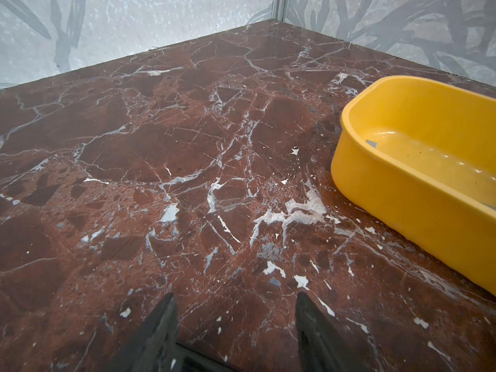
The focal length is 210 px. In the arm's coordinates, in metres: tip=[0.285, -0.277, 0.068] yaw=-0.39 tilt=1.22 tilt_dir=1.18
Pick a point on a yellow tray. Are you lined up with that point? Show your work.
Yellow tray: at (422, 206)
Where the gripper would land if lowered straight down: (234, 333)
Gap right in the image ≈ 0.134 m
Gap up in the image ≈ 0.064 m
Image right, in the arm's axes = (cos(yaw), sin(yaw)) = (cos(-0.39), sin(-0.39)) = (0.925, -0.380)
Image up, in the arm's axes = (-sin(yaw), cos(yaw)) = (0.380, 0.925)
Move = gap right * image right + gap up * image up = 0.134 * (0.925, -0.380) + 0.064 * (0.380, 0.925) = (0.148, 0.008) m
Target = tip + move = (0.285, -0.277) + (0.148, 0.008) = (0.433, -0.269) m
Distance to move = sqrt(0.148^2 + 0.008^2) = 0.148 m
Lined up (within 0.02 m)? 0.148 >= 0.02, so no
